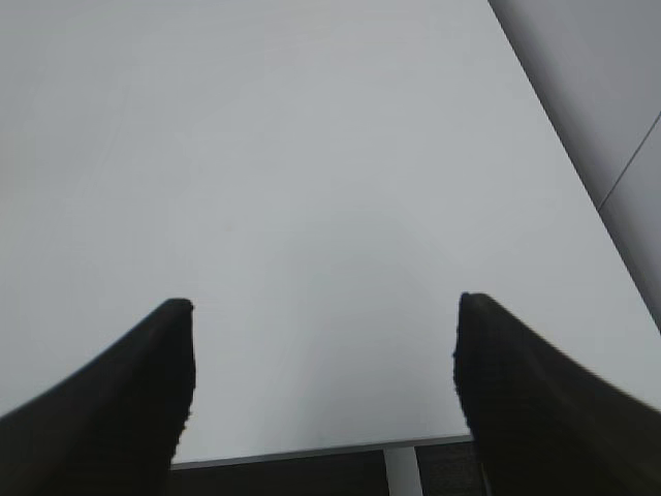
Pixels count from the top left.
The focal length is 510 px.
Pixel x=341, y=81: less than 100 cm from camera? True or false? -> True.
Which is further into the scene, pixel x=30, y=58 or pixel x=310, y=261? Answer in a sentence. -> Pixel x=30, y=58 is farther.
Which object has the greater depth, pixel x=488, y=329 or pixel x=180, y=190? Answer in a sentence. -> It would be pixel x=180, y=190.
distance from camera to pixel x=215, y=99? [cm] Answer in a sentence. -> I'd say 50.9 cm.
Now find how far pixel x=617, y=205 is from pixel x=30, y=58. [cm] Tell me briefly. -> About 60.2 cm apart.
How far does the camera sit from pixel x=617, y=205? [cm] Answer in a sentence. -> It's 44.3 cm away.
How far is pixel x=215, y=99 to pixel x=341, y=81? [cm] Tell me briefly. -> ~12.9 cm
